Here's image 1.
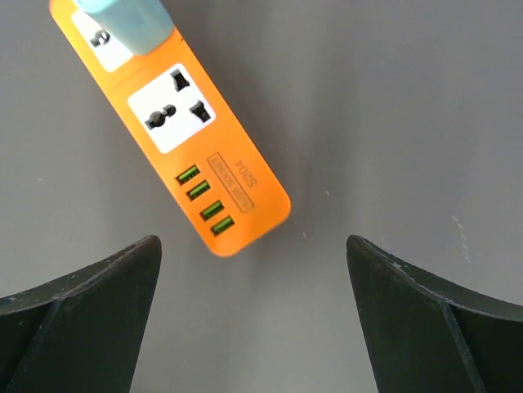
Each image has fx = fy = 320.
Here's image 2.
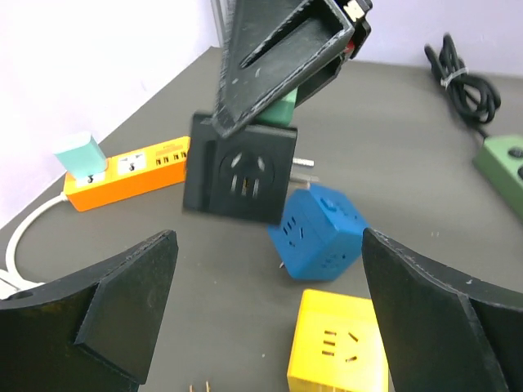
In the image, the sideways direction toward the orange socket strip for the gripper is left.
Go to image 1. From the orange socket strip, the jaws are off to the right as seen in the photo.
